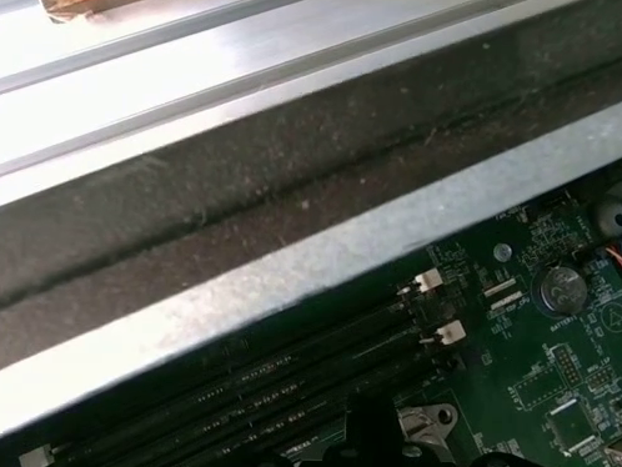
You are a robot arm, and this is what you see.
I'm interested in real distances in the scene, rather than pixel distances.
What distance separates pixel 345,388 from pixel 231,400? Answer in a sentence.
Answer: The distance from pixel 345,388 to pixel 231,400 is 0.042 m.
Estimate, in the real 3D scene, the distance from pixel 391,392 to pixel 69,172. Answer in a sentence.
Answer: Going straight from pixel 391,392 to pixel 69,172 covers 0.163 m.
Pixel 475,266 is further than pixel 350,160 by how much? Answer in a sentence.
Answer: Pixel 475,266 sits deeper in the scene than pixel 350,160, by 0.153 m.
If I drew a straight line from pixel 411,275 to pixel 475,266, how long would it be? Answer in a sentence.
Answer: As the crow flies, pixel 411,275 to pixel 475,266 is 0.028 m.
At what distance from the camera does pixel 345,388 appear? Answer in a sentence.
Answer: The range from the camera to pixel 345,388 is 0.185 m.
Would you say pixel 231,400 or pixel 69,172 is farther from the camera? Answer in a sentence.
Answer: Of pixel 231,400 and pixel 69,172, the more distant from the viewpoint is pixel 69,172.
